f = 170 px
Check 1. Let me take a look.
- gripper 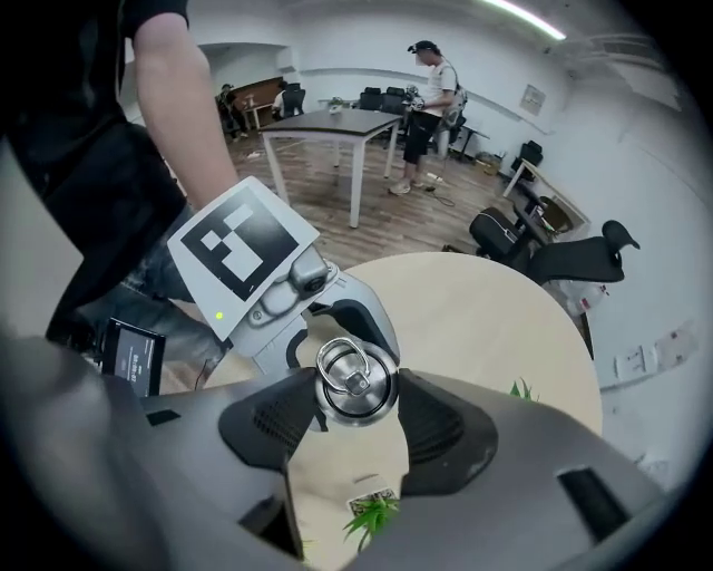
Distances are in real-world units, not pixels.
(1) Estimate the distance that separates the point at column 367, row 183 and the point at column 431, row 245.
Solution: around 1.11 m
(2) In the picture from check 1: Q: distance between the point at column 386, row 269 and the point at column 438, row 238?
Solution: around 1.39 m
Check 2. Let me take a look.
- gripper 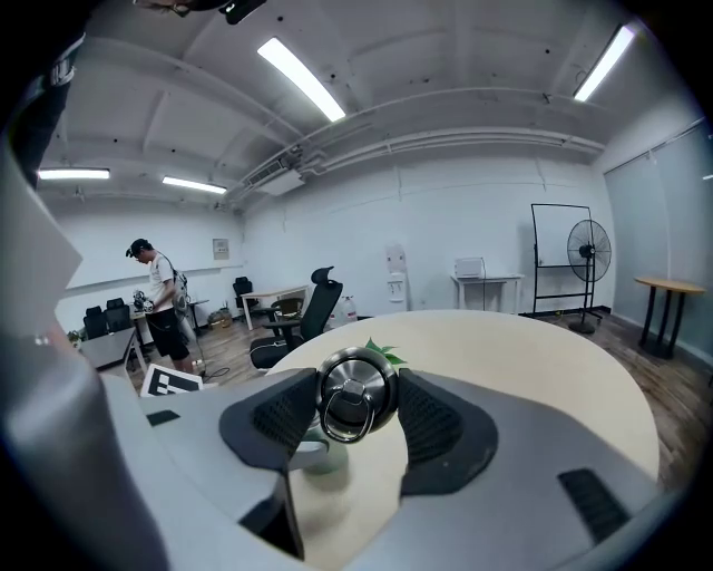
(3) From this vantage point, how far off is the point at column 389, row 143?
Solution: around 1.89 m
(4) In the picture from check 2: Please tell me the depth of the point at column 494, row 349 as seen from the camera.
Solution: around 0.40 m
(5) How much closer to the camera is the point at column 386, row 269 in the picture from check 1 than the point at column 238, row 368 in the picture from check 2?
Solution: 1.36 m
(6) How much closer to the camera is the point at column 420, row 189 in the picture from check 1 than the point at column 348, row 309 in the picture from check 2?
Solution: 0.94 m
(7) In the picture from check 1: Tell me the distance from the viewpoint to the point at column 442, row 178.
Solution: around 2.06 m
